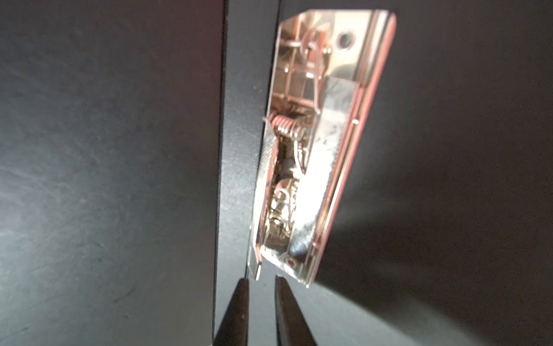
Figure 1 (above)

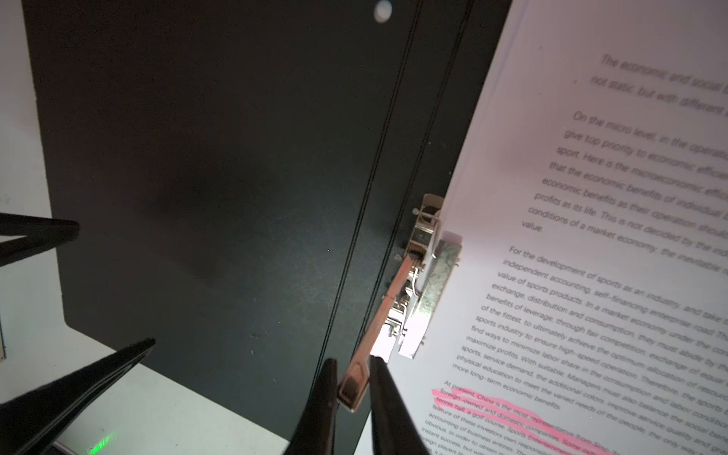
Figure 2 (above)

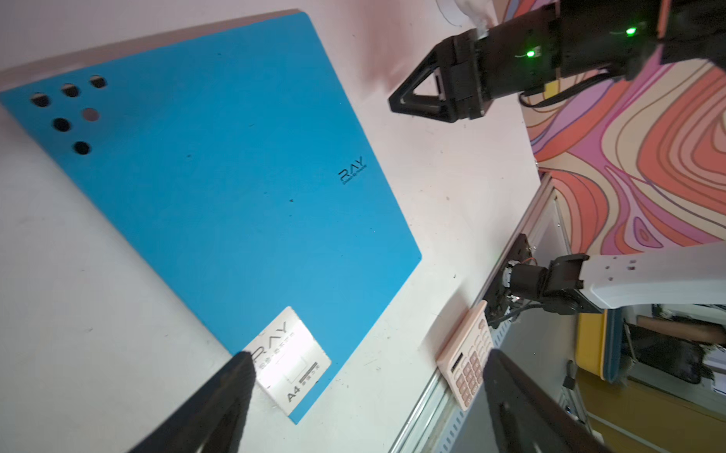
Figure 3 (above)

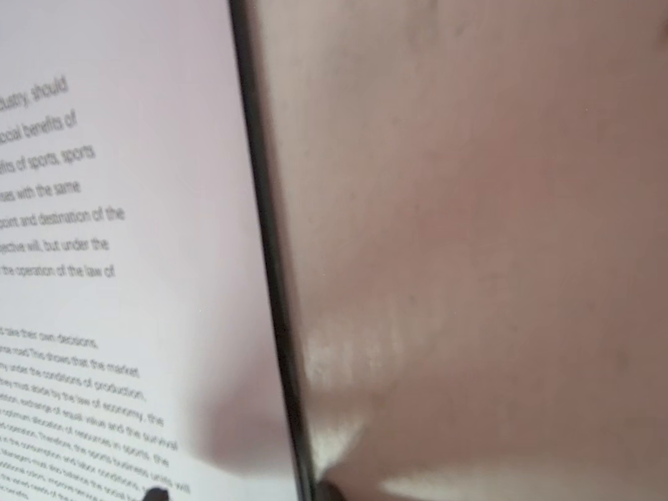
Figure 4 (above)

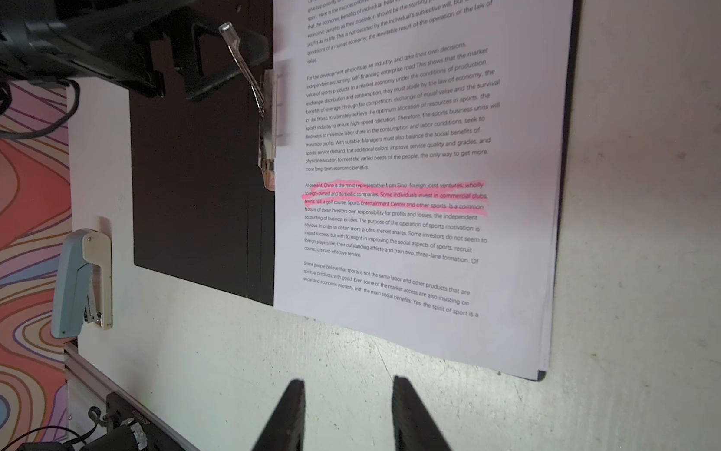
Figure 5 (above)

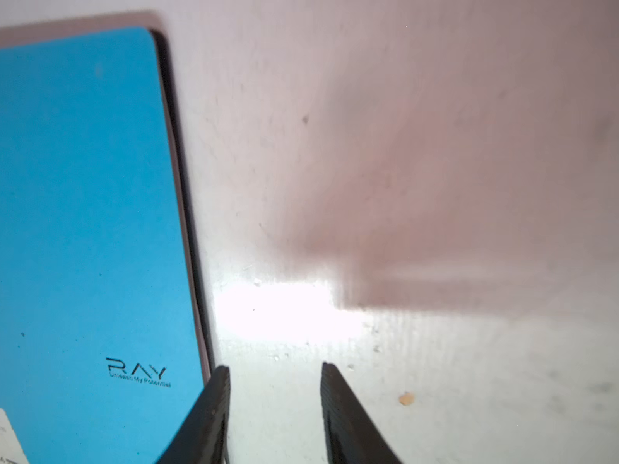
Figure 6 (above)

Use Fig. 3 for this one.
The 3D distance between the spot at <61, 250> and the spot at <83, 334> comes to 5.6 cm.
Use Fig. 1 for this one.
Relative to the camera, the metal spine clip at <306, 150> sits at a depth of 8.5 cm.
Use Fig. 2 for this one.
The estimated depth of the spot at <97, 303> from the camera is 21.4 cm.
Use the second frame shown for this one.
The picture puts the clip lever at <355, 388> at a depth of 9.1 cm.
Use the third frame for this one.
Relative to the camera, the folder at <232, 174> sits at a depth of 22.3 cm.
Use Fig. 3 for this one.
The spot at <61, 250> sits 17.5 cm from the camera.
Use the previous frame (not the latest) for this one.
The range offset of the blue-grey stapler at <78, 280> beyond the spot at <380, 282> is 18.2 cm.
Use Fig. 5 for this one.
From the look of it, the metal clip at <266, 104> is 26.9 cm from the camera.
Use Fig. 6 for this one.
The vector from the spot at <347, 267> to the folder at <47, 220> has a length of 15.3 cm.
